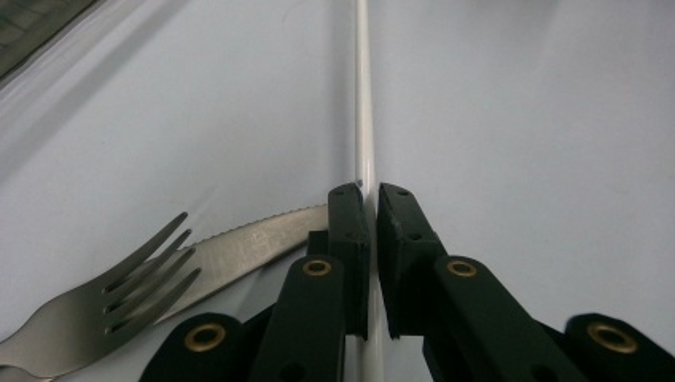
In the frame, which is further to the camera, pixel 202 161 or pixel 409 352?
pixel 202 161

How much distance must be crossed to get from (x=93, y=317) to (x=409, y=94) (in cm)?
13.5

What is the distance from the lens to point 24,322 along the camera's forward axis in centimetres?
10.1

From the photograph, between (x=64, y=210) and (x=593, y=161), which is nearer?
(x=64, y=210)

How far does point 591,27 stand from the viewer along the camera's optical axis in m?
0.168

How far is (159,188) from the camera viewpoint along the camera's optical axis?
0.121m

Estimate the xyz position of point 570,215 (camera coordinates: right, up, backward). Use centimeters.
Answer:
(8.6, -0.9, -12.6)

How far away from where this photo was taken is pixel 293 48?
0.494 ft

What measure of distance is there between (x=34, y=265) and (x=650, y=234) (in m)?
0.211

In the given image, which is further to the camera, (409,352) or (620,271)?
(620,271)

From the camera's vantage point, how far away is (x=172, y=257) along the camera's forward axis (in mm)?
110

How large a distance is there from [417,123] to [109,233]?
118 millimetres

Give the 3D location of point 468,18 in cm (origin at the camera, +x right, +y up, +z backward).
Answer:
(6.4, 8.3, -16.5)

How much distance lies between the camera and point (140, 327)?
9.9cm

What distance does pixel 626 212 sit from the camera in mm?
128

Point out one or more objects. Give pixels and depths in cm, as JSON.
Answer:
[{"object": "metal fork", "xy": [104, 311], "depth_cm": 10.0}, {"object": "serrated knife", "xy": [247, 245], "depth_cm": 11.3}, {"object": "thin white stick", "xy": [363, 120], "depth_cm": 13.5}]

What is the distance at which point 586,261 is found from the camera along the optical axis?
0.119 metres

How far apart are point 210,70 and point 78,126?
54mm
